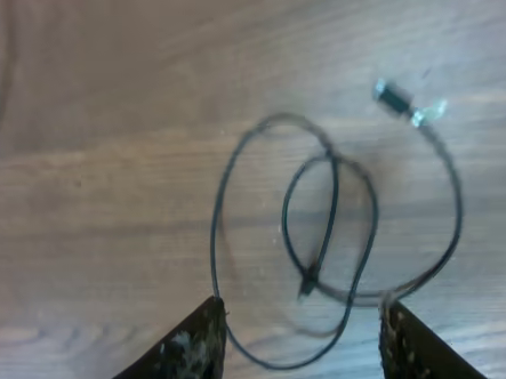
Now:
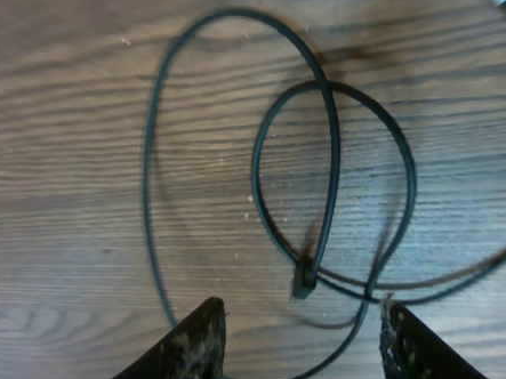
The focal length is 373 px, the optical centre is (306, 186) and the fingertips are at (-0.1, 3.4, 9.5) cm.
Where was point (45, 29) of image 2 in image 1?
[176, 121]
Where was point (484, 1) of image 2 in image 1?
[411, 126]
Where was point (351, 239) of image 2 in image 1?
[339, 258]
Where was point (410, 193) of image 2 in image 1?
[374, 224]
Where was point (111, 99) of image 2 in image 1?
[203, 164]
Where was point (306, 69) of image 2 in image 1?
[321, 151]
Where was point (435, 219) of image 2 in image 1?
[390, 245]
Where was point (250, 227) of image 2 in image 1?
[275, 250]
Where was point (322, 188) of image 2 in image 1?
[324, 222]
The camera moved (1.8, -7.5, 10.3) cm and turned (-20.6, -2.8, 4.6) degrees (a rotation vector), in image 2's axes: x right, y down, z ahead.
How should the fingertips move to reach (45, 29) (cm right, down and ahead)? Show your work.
In image 1: (176, 121)
Lens distortion: small
Corrected for the turn = (176, 121) rotated by (20.6, 2.8, -4.6) degrees = (169, -19)
Shift in x = 169 − 45 = 124 px
Pixels from centre = 169 − 306 = -137 px
Depth = (focal length × move right − pixels from centre × move ahead) / shift = (373 × 1.8 − (-137) × 10.3) / 124 = (671.4 − (-1411.1)) / 124 = 2082.5 / 124 = 16.8 cm
Right of the camera ≈ -12.0 cm
Down from the camera ≈ -7.2 cm
From the fingertips = (right, down, depth) − fingertips = (-12.0, -7.2, 16.8) − (-0.1, 3.4, 9.5) = (-11.9, -10.6, 7.3) cm
Between the fingers? no
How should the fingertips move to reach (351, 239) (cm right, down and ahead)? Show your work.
In image 1: (339, 258)
Lens distortion: small
Corrected for the turn = (339, 258) rotated by (20.6, 2.8, -4.6) degrees = (358, 119)
Shift in y = 119 − 239 = -120 px
Pixels from centre = 119 − 186 = -67 px
Depth = (focal length × move down − pixels from centre × move ahead) / shift = (373 × (-7.5) − (-67) × 10.3) / (-120) = (-2797.5 − (-690.1)) / (-120) = -2107.4 / (-120) = 17.6 cm
Right of the camera = (x − centre x) × depth / focal length = (351 − 306) × 17.6 / 373 = 2.1 cm
Down from the camera = (y − centre y) × depth / focal length = (239 − 186) × 17.6 / 373 = 2.5 cm
From the fingertips = (right, down, depth) − fingertips = (2.1, 2.5, 17.6) − (-0.1, 3.4, 9.5) = (2.2, -0.9, 8.1) cm
Between the fingers? no
